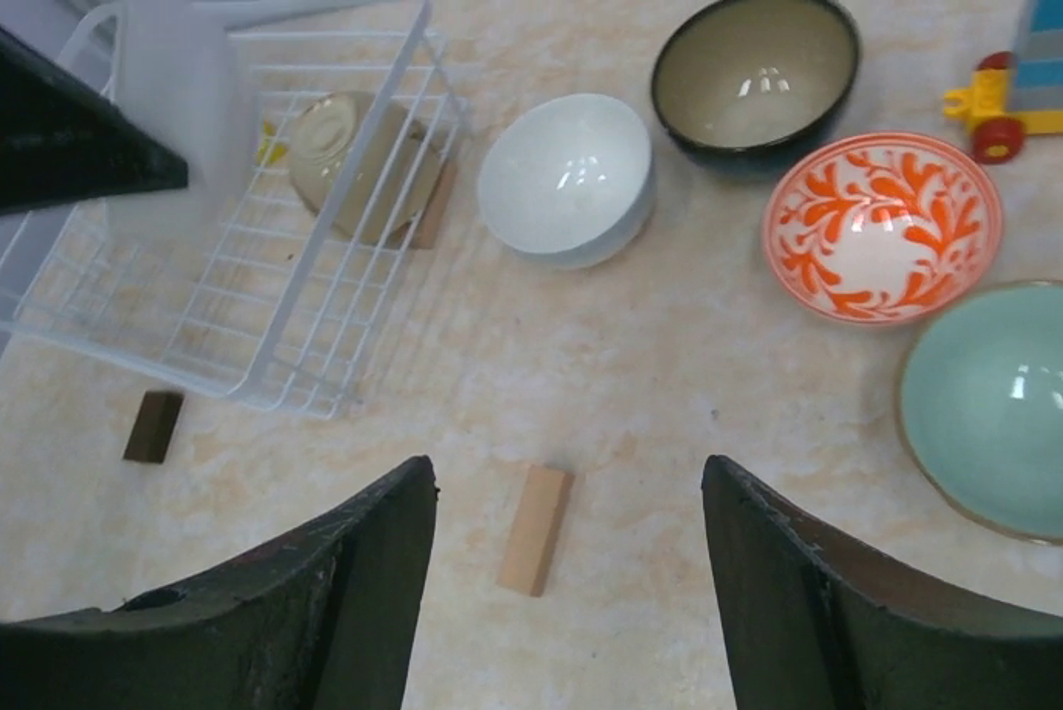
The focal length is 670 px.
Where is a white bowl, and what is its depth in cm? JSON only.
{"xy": [564, 184], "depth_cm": 46.6}
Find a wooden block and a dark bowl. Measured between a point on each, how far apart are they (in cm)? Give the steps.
Wooden block: pixel (529, 552), depth ≈ 39.2 cm
Dark bowl: pixel (756, 68), depth ≈ 43.3 cm
Gap across the image ≈ 33.6 cm
Depth gap = 43.3 − 39.2 = 4.1 cm
Distance = √(gap across the image² + depth gap²) = √(33.6² + 4.1²) = 33.8 cm
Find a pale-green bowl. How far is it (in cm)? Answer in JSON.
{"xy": [1060, 410], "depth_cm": 31.8}
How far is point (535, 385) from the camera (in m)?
0.447
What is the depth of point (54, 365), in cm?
63.6
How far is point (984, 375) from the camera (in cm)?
32.6
